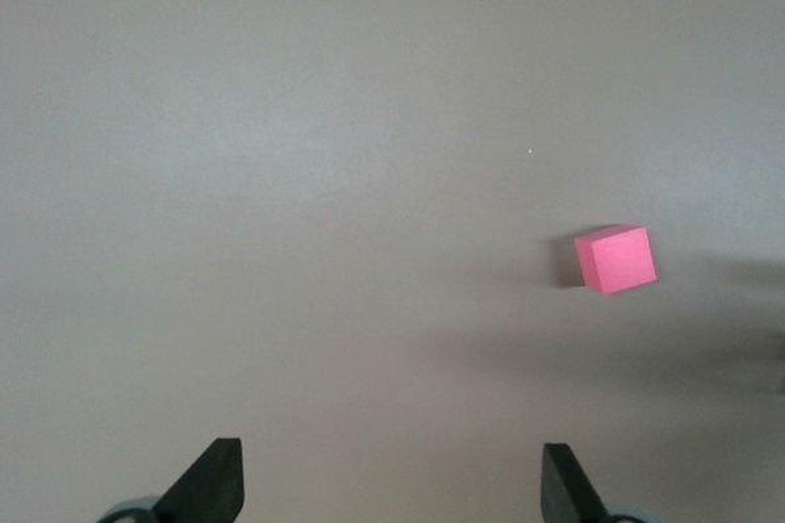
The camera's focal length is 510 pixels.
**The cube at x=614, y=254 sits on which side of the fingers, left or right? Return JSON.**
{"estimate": "right"}

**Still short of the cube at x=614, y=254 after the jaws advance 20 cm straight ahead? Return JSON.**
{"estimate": true}

